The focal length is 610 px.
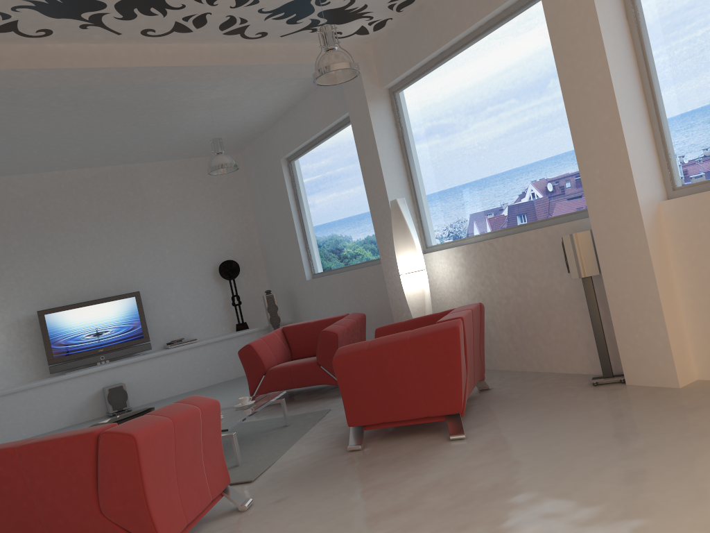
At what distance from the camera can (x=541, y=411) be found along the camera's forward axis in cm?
410

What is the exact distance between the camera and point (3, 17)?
174 inches

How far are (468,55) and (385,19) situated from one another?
99cm

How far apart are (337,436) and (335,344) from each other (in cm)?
149

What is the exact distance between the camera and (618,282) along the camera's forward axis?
13.8ft

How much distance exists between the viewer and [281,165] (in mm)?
8943

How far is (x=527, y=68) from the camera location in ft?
16.3

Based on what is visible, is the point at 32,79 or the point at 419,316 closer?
the point at 32,79

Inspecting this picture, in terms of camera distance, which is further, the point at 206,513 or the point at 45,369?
the point at 45,369

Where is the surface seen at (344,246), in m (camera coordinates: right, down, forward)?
(-0.14, -0.26, 8.06)

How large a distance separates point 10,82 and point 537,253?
455 cm

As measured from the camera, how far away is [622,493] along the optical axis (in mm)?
2649

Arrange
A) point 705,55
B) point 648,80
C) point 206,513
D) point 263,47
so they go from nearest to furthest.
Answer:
1. point 206,513
2. point 705,55
3. point 648,80
4. point 263,47

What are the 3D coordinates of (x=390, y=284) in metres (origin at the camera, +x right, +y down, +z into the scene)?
(0.39, 0.19, 6.66)

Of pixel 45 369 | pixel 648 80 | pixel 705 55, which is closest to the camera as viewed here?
pixel 705 55

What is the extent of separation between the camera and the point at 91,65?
511 cm

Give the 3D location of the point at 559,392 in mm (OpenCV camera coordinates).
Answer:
(1490, 918, 4487)

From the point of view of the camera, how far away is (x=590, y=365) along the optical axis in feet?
15.7

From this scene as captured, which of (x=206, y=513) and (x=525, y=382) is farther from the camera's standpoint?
(x=525, y=382)

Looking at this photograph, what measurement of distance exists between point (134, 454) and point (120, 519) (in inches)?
13.6

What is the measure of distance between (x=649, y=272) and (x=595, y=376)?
966 millimetres

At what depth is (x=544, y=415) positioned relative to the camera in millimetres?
4012

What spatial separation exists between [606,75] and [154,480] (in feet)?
11.8
